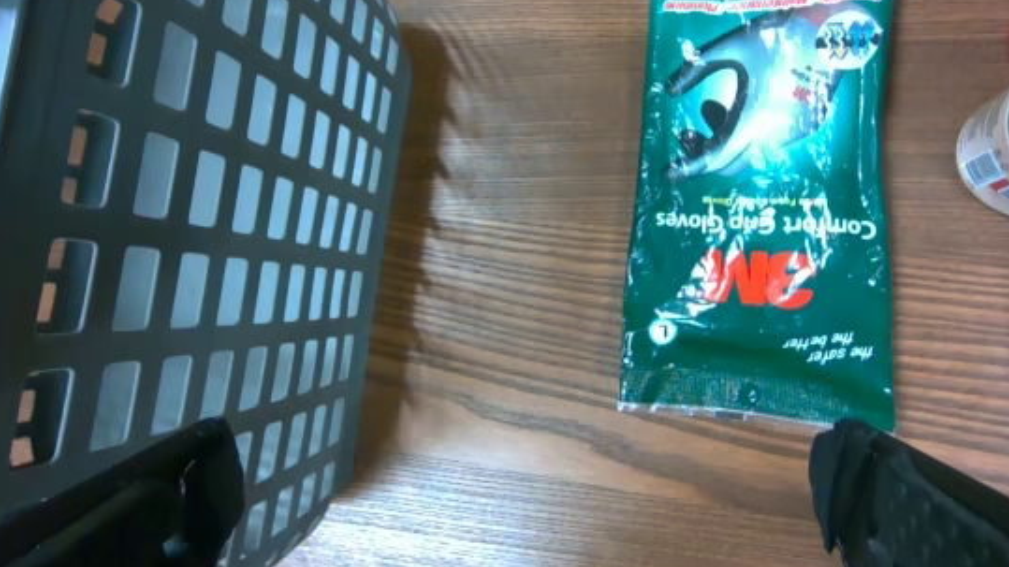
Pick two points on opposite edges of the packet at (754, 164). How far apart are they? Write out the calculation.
Real span ≈ 12.6 cm
Edge pixels: (640, 163), (880, 167)
Span in pixels = √((880 - 640)² + (167 - 163)²) = 240 px
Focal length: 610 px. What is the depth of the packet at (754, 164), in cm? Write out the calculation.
Distance = focal length × real span / span in pixels = 610 × 12.6 / 240 = 32.0 cm
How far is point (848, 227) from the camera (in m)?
0.32
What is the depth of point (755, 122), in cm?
34.0
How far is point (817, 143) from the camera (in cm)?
32.8
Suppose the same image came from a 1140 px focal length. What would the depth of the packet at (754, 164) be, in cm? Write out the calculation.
Distance = focal length × real span / span in pixels = 1140 × 12.6 / 240 = 59.9 cm
